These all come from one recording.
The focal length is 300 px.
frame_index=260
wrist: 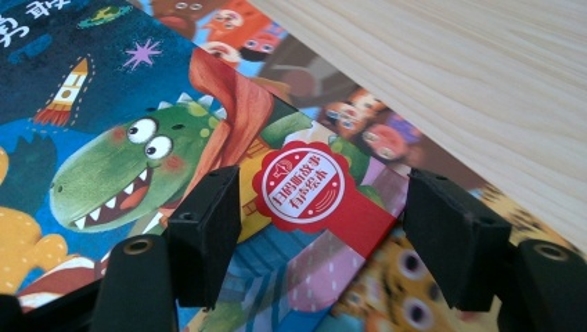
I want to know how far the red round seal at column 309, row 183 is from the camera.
102 mm
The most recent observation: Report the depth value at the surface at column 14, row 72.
151 mm
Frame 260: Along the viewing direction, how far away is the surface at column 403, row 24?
202 mm
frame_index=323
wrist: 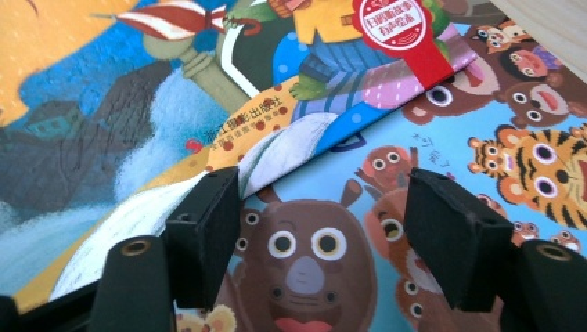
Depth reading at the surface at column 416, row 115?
127 mm
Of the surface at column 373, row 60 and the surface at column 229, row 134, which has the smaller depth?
the surface at column 229, row 134
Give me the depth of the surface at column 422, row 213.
82 mm
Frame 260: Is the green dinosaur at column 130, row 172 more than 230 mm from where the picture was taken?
no
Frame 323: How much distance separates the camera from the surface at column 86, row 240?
92 mm
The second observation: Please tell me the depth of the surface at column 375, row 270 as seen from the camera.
99 mm
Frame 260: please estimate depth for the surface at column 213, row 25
170 mm
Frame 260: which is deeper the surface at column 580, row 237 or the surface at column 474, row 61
the surface at column 474, row 61
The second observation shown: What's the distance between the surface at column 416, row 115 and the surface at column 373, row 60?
31 mm
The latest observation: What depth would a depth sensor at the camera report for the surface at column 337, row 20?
132 mm
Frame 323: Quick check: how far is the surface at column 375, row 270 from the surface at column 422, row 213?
29 mm
